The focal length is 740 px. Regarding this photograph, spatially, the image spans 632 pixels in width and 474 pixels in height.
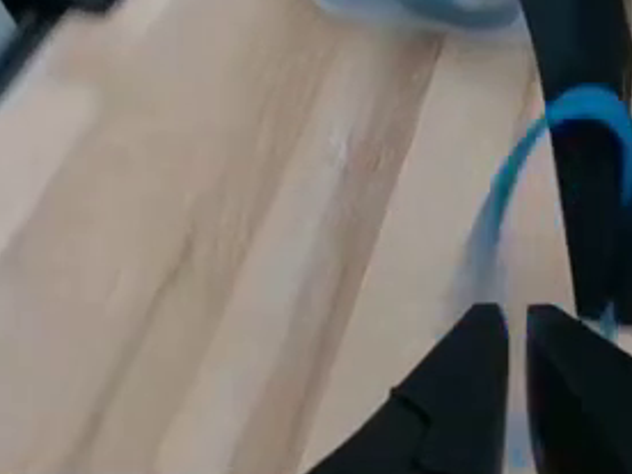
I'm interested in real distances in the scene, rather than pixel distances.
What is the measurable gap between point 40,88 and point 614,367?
0.329 metres

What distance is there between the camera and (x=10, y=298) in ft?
0.983

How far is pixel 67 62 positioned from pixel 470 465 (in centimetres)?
34.2

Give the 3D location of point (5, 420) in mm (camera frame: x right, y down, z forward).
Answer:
(-103, 62, 274)

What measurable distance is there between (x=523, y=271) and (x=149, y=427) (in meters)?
0.143

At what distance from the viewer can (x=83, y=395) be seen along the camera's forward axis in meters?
0.275

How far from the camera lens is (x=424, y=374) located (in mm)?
80

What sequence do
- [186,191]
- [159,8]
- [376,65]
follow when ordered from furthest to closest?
1. [159,8]
2. [376,65]
3. [186,191]

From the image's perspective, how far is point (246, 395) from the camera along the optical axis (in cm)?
26.6

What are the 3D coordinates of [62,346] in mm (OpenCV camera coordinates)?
(-89, 39, 286)

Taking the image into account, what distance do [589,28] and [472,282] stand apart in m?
0.175

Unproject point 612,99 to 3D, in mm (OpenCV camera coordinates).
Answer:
(45, -21, 107)

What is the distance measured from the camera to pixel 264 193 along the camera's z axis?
1.014 feet

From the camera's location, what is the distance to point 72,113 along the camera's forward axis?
1.135 ft

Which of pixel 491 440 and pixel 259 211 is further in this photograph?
pixel 259 211

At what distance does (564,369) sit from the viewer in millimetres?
80

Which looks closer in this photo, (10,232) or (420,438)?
(420,438)

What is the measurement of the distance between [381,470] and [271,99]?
0.942 ft

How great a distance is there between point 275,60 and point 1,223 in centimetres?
13.3

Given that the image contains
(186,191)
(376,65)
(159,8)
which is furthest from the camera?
(159,8)

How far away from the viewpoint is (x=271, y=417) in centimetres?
26.0

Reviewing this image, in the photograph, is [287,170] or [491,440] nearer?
[491,440]

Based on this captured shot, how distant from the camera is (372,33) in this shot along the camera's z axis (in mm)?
350
